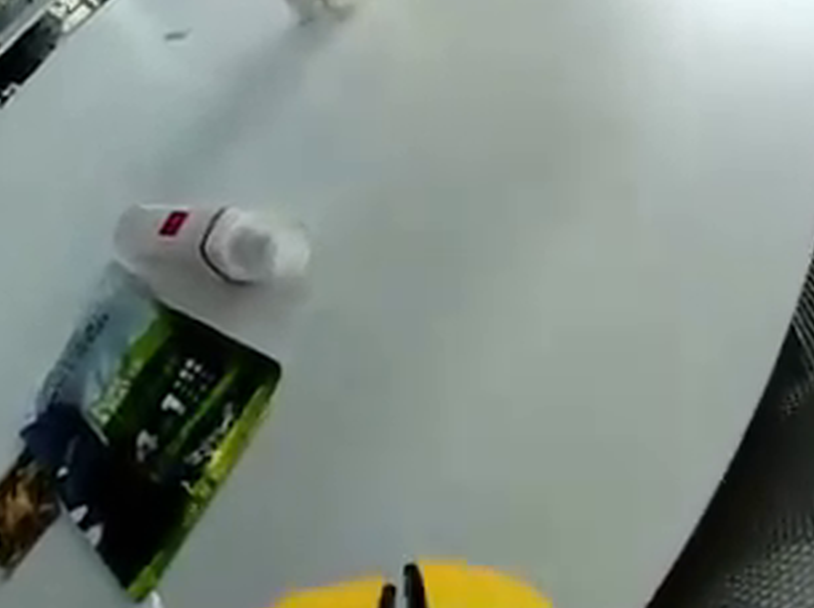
gripper opening for the white bottle at <236, 244>: 30 millimeters
camera-to-white bottle at <236, 244> distance: 236 millimeters
